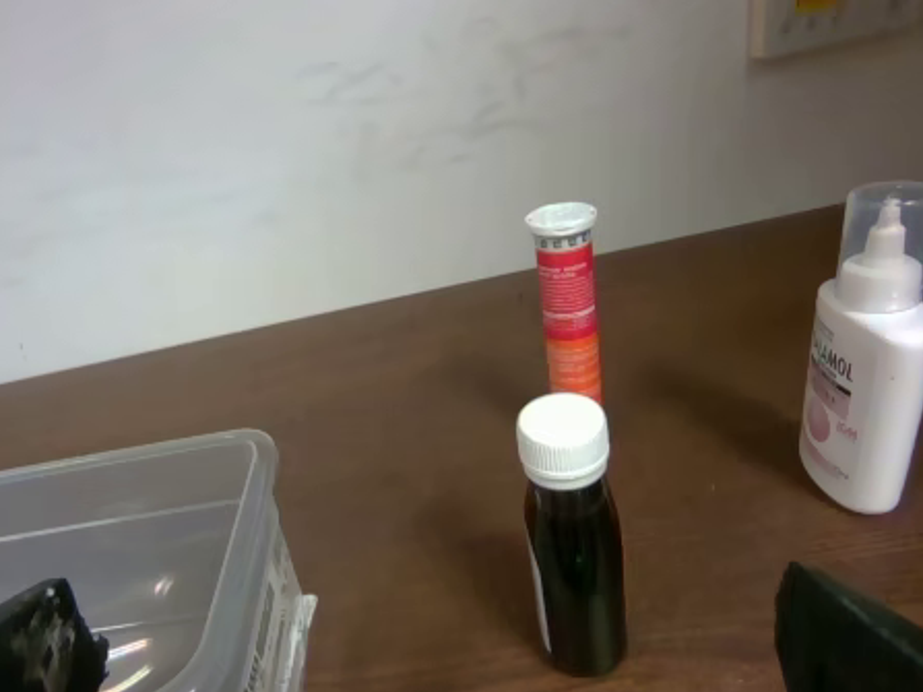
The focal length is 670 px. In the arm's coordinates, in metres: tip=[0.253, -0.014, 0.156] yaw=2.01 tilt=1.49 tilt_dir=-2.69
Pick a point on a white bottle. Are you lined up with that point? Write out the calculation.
White bottle: pixel (876, 327)
Where the gripper would land if lowered vertically: below the picture
Offset right in the picture ≈ 0.176 m
Offset up in the picture ≈ 0.173 m
Picture right, in the arm's axes = (cos(yaw), sin(yaw)) = (cos(2.01), sin(2.01)) = (-0.425, 0.905)
Picture up, in the arm's axes = (-sin(yaw), cos(yaw)) = (-0.905, -0.425)
Move = offset right · picture right + offset up · picture up = 0.176 · (-0.425, 0.905) + 0.173 · (-0.905, -0.425) = (-0.231, 0.086) m
Target = tip + move = (0.253, -0.014) + (-0.231, 0.086) = (0.022, 0.072) m
Distance to move = √((-0.231)² + 0.086²) = 0.246 m
Lined up (within 0.02 m)? 0.246 ≥ 0.02, so no
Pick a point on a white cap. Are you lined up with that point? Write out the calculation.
White cap: pixel (560, 420)
Where the gripper would land if lowered vertically: below the picture
Offset right in the picture ≈ 0.042 m
Offset up in the picture ≈ 0.120 m
Picture right, in the arm's axes = (cos(yaw), sin(yaw)) = (cos(2.01), sin(2.01)) = (-0.425, 0.905)
Picture up, in the arm's axes = (-sin(yaw), cos(yaw)) = (-0.905, -0.425)
Move = offset right · picture right + offset up · picture up = 0.042 · (-0.425, 0.905) + 0.120 · (-0.905, -0.425) = (-0.126, -0.013) m
Target = tip + move = (0.253, -0.014) + (-0.126, -0.013) = (0.127, -0.027) m
Distance to move = √((-0.126)² + (-0.013)²) = 0.127 m
Lined up (within 0.02 m)? 0.127 ≥ 0.02, so no
